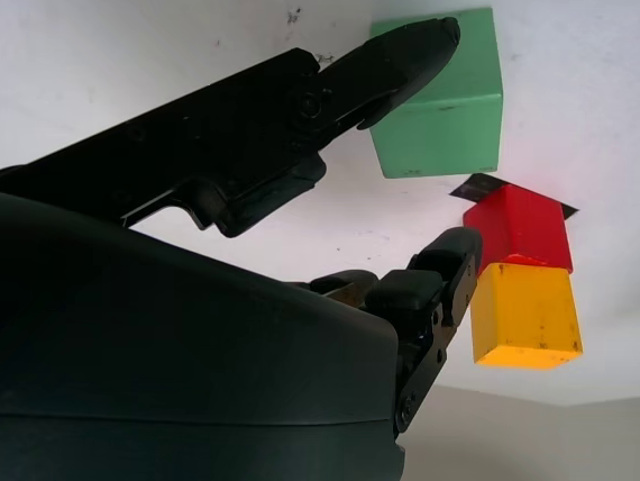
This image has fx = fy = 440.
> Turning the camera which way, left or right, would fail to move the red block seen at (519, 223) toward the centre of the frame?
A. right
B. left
B.
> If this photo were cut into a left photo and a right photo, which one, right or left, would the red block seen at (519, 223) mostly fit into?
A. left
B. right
B.
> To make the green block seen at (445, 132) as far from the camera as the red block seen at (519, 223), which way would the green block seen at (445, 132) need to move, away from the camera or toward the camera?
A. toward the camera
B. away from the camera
B.
